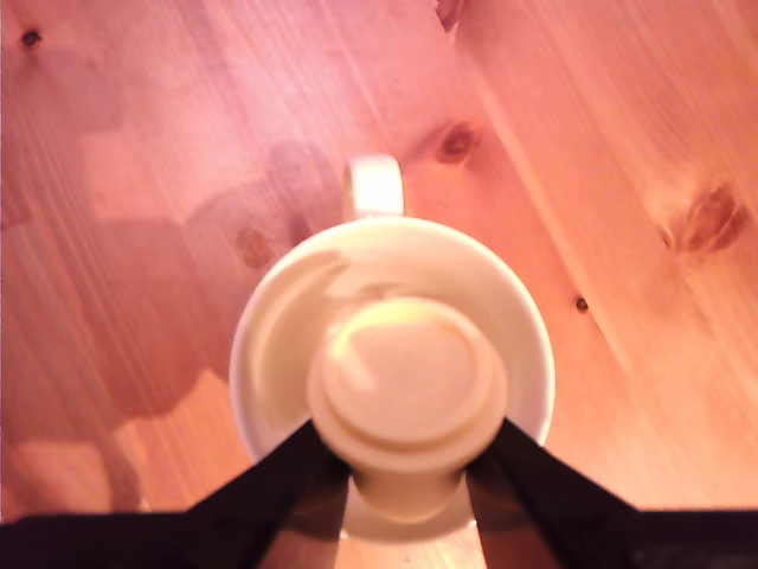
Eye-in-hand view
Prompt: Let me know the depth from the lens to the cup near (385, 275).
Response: around 164 millimeters

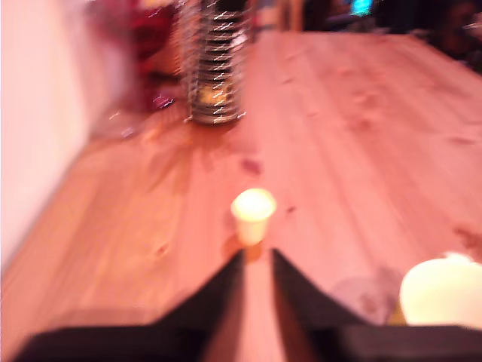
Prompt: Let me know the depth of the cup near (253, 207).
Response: around 299 millimeters

